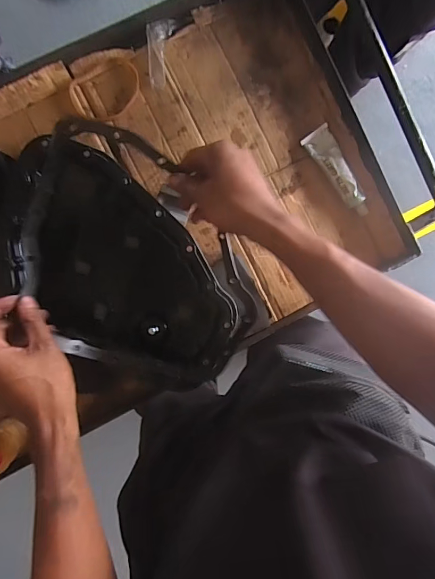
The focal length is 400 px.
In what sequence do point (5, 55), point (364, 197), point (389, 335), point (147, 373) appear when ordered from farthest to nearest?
point (5, 55) > point (364, 197) > point (147, 373) > point (389, 335)

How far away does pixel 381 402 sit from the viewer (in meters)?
0.438

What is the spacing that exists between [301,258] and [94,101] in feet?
1.258

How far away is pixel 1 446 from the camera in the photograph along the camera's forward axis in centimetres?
46.2

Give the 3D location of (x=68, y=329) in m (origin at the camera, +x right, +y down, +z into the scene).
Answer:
(-0.202, 0.054, 0.540)

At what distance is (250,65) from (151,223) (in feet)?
0.885

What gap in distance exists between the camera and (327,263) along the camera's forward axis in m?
0.370

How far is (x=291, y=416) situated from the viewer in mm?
401

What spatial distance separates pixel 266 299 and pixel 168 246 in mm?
159

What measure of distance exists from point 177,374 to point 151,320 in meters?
0.089

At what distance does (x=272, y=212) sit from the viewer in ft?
1.269

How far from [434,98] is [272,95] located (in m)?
1.119

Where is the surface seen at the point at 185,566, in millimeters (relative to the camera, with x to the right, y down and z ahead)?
(-24, 210, 302)

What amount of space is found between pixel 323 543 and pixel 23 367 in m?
0.302

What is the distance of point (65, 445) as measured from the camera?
1.247ft

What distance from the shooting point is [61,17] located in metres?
1.302

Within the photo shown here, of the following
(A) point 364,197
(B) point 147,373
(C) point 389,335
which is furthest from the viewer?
(A) point 364,197

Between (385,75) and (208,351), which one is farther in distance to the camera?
(385,75)

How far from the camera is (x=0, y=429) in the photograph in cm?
47.7

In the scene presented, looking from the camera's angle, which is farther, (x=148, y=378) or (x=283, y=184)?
(x=283, y=184)

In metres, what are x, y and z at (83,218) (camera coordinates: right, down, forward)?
(-0.178, -0.094, 0.529)

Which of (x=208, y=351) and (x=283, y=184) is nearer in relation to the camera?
(x=208, y=351)

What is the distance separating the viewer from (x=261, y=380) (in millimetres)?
508
